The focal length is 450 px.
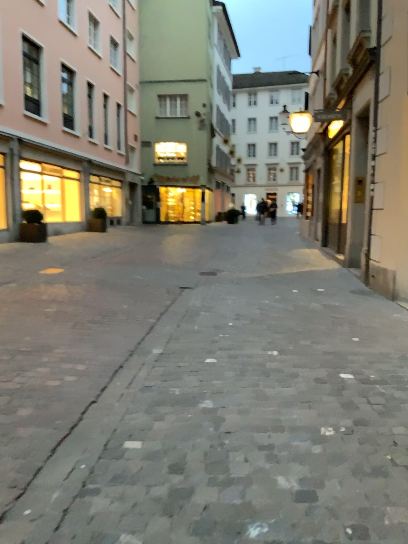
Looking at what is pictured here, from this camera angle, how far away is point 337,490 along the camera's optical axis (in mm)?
1955

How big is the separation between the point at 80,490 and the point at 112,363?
158 cm

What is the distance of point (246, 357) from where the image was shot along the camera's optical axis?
3705 mm

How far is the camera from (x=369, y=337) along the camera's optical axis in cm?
412

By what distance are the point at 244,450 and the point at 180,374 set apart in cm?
113

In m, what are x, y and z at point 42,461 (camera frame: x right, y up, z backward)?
(-0.79, -0.96, -2.22)

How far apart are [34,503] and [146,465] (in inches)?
20.5

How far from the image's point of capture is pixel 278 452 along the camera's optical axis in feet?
7.47

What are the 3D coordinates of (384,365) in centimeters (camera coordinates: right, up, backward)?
(138, -75, -342)

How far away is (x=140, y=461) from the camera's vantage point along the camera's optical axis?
2.22 meters

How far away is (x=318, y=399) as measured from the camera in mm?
2887

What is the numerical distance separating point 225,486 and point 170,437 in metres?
0.52

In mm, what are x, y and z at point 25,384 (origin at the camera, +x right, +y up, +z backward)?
(-1216, -812, -3092)

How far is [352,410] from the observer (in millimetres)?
2729

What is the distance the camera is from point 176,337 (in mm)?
4227

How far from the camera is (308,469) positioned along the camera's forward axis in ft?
6.95
